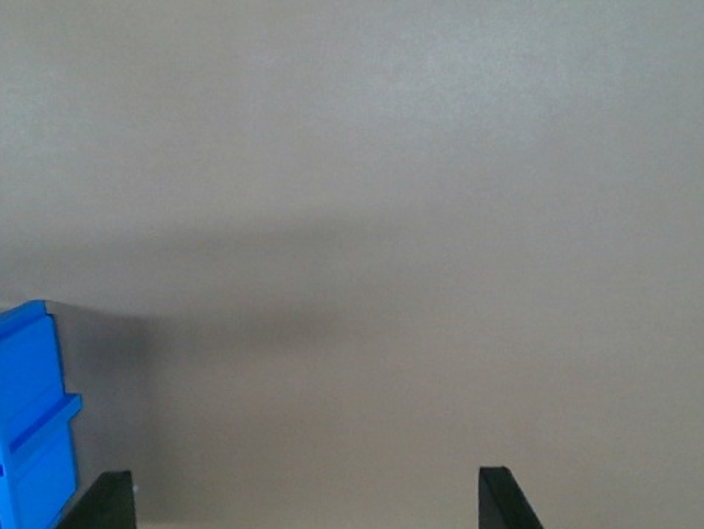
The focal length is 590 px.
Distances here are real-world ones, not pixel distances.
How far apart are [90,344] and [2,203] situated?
18.4 centimetres

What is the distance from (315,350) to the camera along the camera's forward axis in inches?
26.01

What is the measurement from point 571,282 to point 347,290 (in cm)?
24.0

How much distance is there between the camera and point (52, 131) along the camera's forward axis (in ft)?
2.038

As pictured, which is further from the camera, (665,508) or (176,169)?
(665,508)

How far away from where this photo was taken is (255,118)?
60.7 centimetres

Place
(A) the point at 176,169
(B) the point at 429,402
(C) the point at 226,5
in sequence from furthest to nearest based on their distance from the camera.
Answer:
(B) the point at 429,402 > (A) the point at 176,169 > (C) the point at 226,5

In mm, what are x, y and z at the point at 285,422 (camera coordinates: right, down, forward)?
(-78, 184, 682)

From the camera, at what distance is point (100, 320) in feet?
2.186

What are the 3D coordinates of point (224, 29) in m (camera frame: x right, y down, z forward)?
(-0.129, -0.237, 0.589)

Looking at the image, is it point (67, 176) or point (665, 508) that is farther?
point (665, 508)

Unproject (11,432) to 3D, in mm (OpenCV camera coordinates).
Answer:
(-336, 166, 569)

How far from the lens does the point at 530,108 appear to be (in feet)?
1.938

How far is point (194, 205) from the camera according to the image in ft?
2.070

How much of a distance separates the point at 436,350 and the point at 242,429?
0.806ft

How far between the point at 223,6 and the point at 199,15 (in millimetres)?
27

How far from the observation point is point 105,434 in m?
0.699

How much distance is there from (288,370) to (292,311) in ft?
0.232

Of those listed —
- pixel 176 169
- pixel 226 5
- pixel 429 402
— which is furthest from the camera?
pixel 429 402

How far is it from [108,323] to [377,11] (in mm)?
449

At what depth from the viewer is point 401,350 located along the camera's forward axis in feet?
2.150

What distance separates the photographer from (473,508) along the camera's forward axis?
27.31 inches
